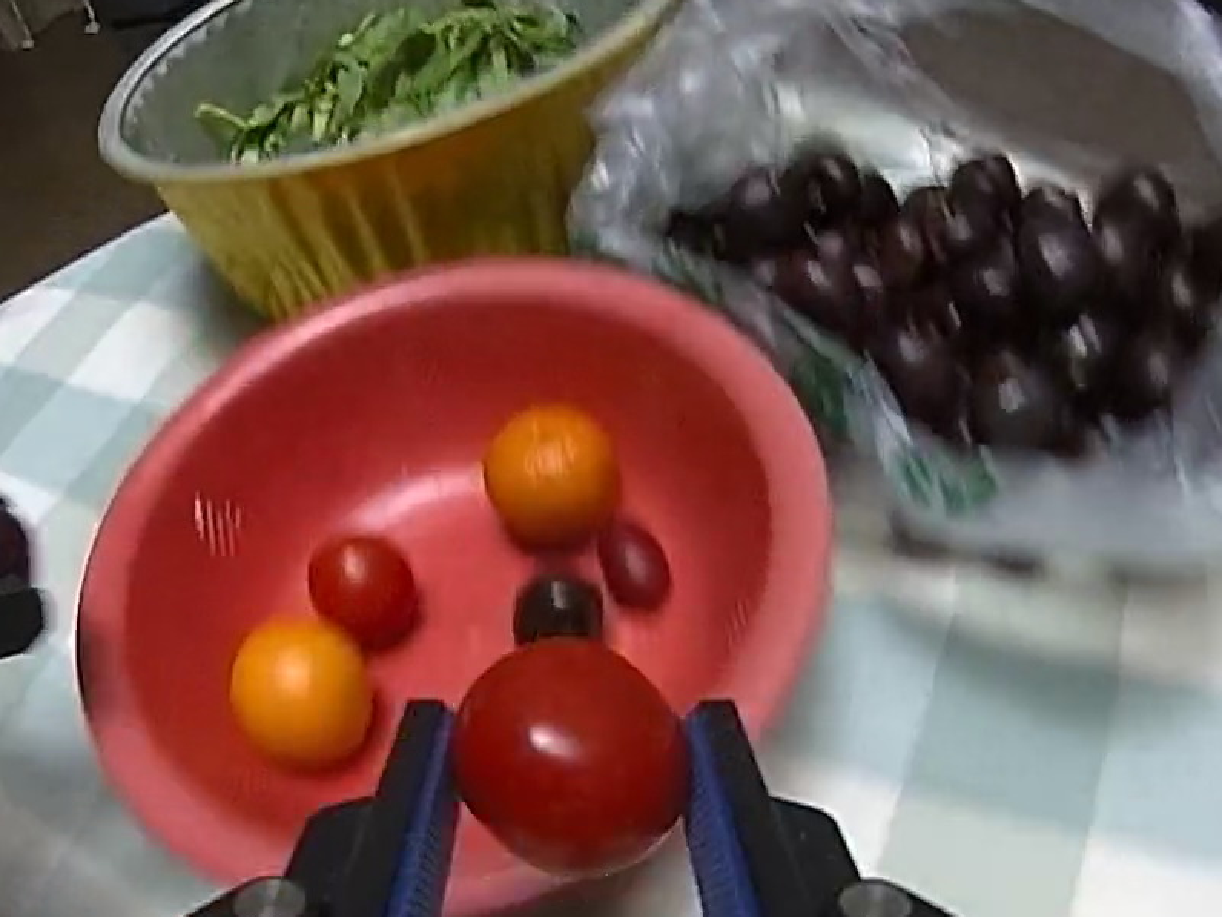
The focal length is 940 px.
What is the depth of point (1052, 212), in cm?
29.9
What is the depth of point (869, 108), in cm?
31.8
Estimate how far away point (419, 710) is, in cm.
12.0
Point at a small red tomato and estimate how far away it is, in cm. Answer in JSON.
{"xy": [361, 590], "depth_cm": 26.0}
